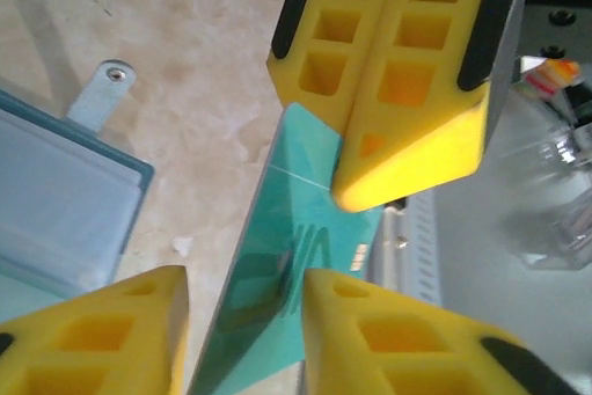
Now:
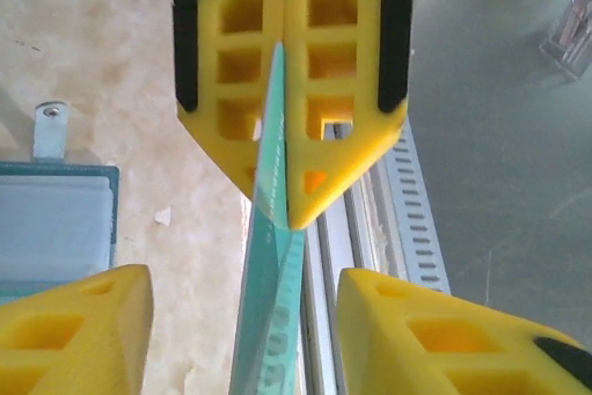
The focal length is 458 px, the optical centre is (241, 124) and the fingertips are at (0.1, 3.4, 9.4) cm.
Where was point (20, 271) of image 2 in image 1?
[5, 243]
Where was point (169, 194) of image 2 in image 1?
[195, 222]
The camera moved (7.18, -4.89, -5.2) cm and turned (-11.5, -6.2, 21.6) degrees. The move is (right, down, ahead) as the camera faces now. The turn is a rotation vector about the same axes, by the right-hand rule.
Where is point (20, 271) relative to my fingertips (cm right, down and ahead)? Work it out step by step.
Same point in image 1: (5, 243)
Lens distortion: small
With the camera's turn undone = (5, 243) rotated by (11.5, 6.2, -21.6) degrees = (111, 210)
Disparity in x = 111 - 20 = 91 px
Pixels from centre = 111 - 241 = -130 px
Depth = (focal length * move right - pixels from centre * move ahead) / disparity = (458 * 7.18 - (-130) * (-5.2)) / 91 = (3288.44 - 676) / 91 = 2612.44 / 91 = 28.7 cm
Right of the camera ≈ -14.0 cm
Down from the camera ≈ 9.3 cm
From the fingertips = (right, down, depth) - fingertips = (-14.0, 9.3, 28.7) - (0.1, 3.4, 9.4) = (-14.1, 5.9, 19.3) cm
If I closed now, would that point be between the fingertips? no
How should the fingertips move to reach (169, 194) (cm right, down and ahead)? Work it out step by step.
Same point in image 1: (195, 222)
Lens distortion: small
With the camera's turn undone = (195, 222) rotated by (11.5, 6.2, -21.6) degrees = (266, 131)
Disparity in x = 266 - 169 = 97 px
Pixels from centre = 266 - 241 = 25 px
Depth = (focal length * move right - pixels from centre * move ahead) / disparity = (458 * 7.18 - 25 * (-5.2)) / 97 = (3288.44 - (-130)) / 97 = 3418.44 / 97 = 35.2 cm
Right of the camera = (x - centre x) * depth / focal length = (169 - 241) * 35.2 / 458 = -5.5 cm
Down from the camera = (y - centre y) * depth / focal length = (194 - 124) * 35.2 / 458 = 5.4 cm
From the fingertips = (right, down, depth) - fingertips = (-5.5, 5.4, 35.2) - (0.1, 3.4, 9.4) = (-5.6, 2.0, 25.8) cm
If I closed now, would that point be between the fingertips? no
